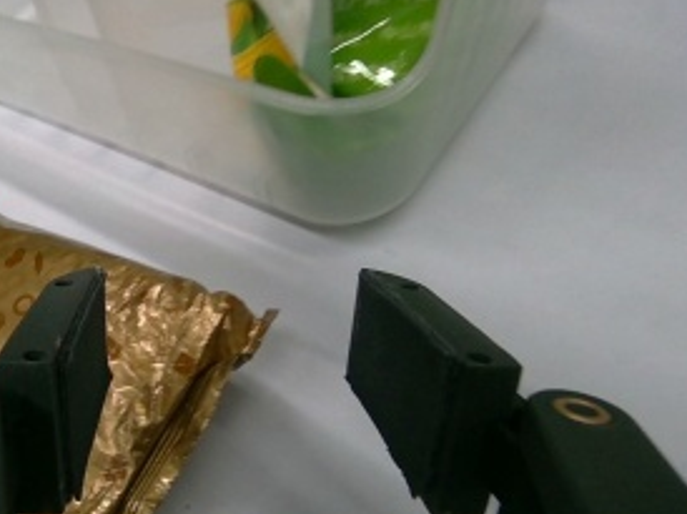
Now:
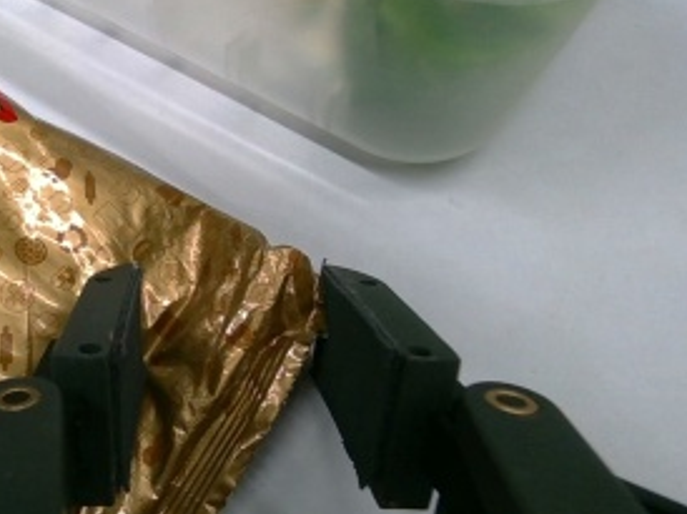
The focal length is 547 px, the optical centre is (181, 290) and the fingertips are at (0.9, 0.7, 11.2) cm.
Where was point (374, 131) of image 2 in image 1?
[310, 203]
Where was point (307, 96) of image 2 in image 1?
[252, 181]
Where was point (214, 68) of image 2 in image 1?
[183, 167]
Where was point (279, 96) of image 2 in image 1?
[234, 183]
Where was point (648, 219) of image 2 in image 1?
[565, 245]
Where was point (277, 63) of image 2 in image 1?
[227, 158]
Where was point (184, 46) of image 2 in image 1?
[160, 152]
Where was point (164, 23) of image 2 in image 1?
[142, 138]
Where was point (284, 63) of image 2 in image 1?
[233, 157]
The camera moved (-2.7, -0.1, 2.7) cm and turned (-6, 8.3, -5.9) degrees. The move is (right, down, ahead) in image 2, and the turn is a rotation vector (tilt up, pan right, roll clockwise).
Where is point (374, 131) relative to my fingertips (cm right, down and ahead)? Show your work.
Match in image 1: (310, 203)
Lens distortion: small
Corrected for the turn = (310, 203) rotated by (6, -8.3, 5.9) degrees = (242, 156)
Shift in x = 242 - 374 = -132 px
Pixels from centre = 242 - 181 = 61 px
Depth = (focal length * move right - pixels from centre * move ahead) / shift = (547 * (-2.7) - 61 * 2.7) / (-132) = (-1476.9 - 164.7) / (-132) = -1641.6 / (-132) = 12.4 cm
Right of the camera = (x - centre x) * depth / focal length = (374 - 181) * 12.4 / 547 = 4.4 cm
Down from the camera = (y - centre y) * depth / focal length = (131 - 290) * 12.4 / 547 = -3.6 cm
Offset = (right, down, depth) - fingertips = (4.4, -3.6, 12.4) - (0.9, 0.7, 11.2) = (3.5, -4.3, 1.2) cm
Between the fingers? no
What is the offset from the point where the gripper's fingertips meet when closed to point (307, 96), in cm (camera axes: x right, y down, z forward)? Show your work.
Match in image 1: (252, 181)
Lens distortion: small
Corrected for the turn = (252, 181) rotated by (6, -8.3, 5.9) degrees = (187, 125)
Shift in x = 187 - 307 = -120 px
Pixels from centre = 187 - 181 = 6 px
Depth = (focal length * move right - pixels from centre * move ahead) / shift = (547 * (-2.7) - 6 * 2.7) / (-120) = (-1476.9 - 16.2) / (-120) = -1493.1 / (-120) = 12.4 cm
Right of the camera = (x - centre x) * depth / focal length = (307 - 181) * 12.4 / 547 = 2.9 cm
Down from the camera = (y - centre y) * depth / focal length = (96 - 290) * 12.4 / 547 = -4.4 cm
Offset = (right, down, depth) - fingertips = (2.9, -4.4, 12.4) - (0.9, 0.7, 11.2) = (2.0, -5.1, 1.2) cm
Between the fingers? no
